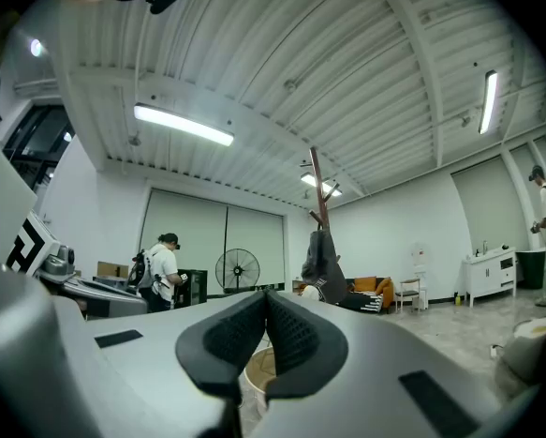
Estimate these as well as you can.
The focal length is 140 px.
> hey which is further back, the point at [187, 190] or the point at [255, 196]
The point at [255, 196] is further away.
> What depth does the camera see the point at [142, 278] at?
Somewhere near 4 ft.
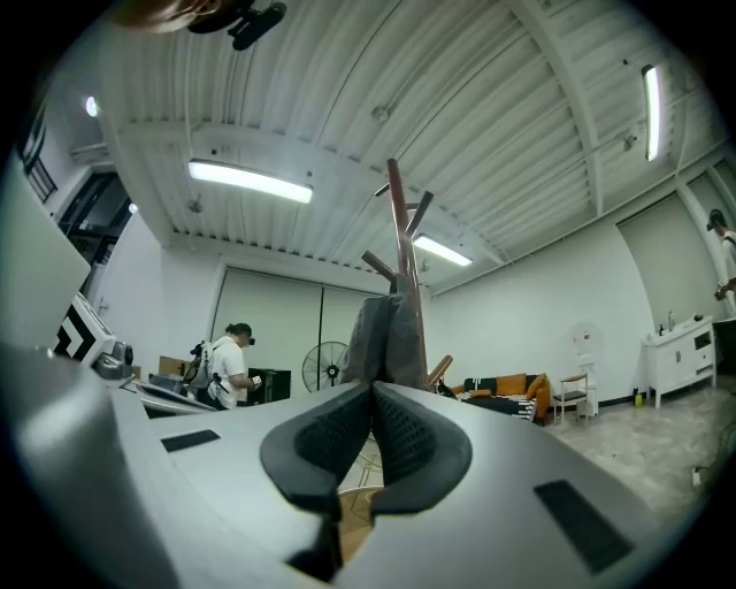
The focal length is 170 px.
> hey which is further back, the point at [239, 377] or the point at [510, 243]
The point at [510, 243] is further away.
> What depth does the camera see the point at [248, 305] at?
Somewhere near 10 ft.
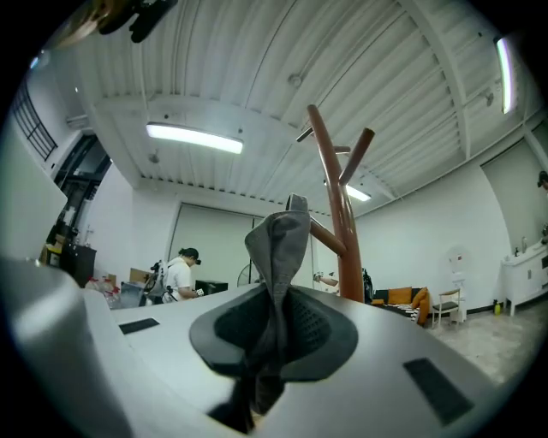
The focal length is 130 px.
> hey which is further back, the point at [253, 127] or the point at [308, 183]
The point at [308, 183] is further away.
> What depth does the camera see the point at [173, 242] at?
Somewhere near 9 ft.
